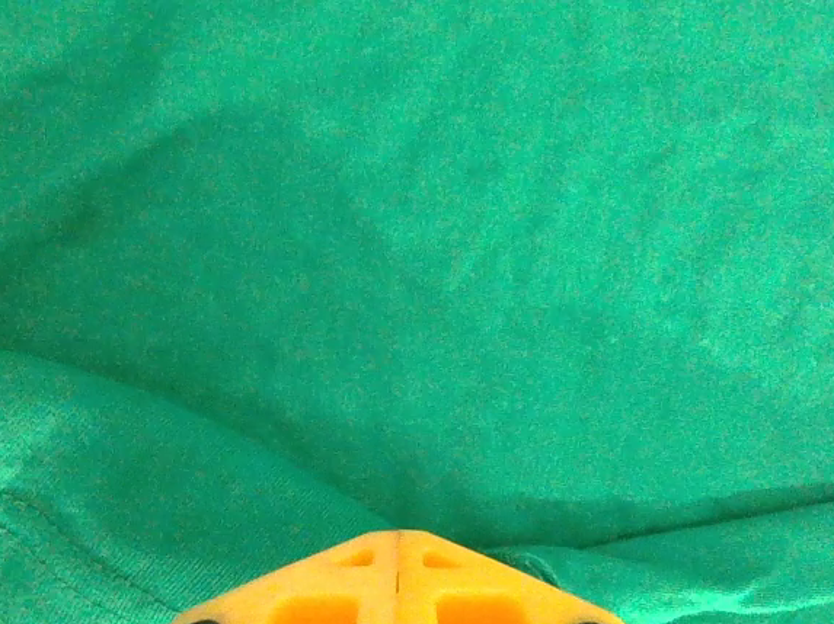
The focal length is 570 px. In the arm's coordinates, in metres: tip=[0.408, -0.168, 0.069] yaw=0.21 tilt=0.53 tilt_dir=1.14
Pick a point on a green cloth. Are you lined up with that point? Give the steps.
Green cloth: pixel (286, 280)
Going straight down, the gripper lands at: (344, 504)
Error right in the image ~ -0.011 m
Error up in the image ~ 0.049 m
Image right, in the arm's axes = (cos(yaw), sin(yaw)) = (cos(0.21), sin(0.21)) = (0.978, 0.208)
Image up, in the arm's axes = (-sin(yaw), cos(yaw)) = (-0.208, 0.978)
Move = error right * image right + error up * image up = -0.011 * (0.978, 0.208) + 0.049 * (-0.208, 0.978) = (-0.021, 0.046) m
Target = tip + move = (0.408, -0.168) + (-0.021, 0.046) = (0.387, -0.122) m
Length of the move = sqrt((-0.021)**2 + 0.046**2) = 0.051 m
Lined up (within 0.02 m)? 0.051 >= 0.02, so no
